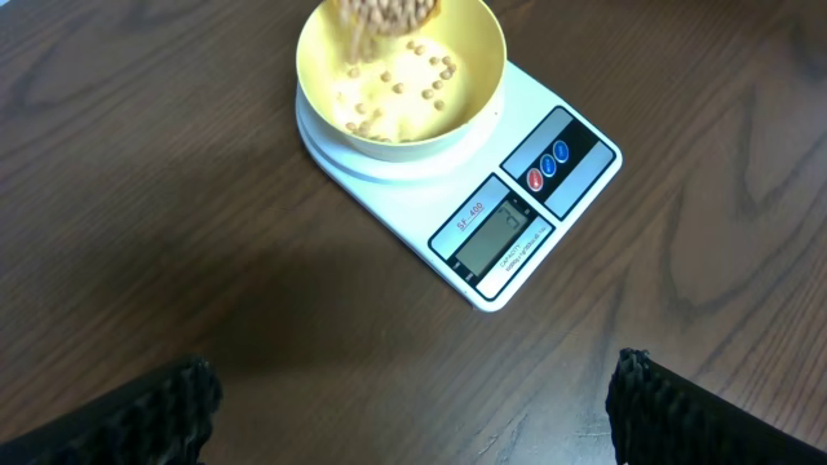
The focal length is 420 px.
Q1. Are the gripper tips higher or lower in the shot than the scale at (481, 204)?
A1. lower

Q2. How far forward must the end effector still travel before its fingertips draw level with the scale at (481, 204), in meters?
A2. 0.182 m

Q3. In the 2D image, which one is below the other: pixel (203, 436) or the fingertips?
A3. pixel (203, 436)

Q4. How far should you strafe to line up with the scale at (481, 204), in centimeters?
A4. right: 4.2 cm

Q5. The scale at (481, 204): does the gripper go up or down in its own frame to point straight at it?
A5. down

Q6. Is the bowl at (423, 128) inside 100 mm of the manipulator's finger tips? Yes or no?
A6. no

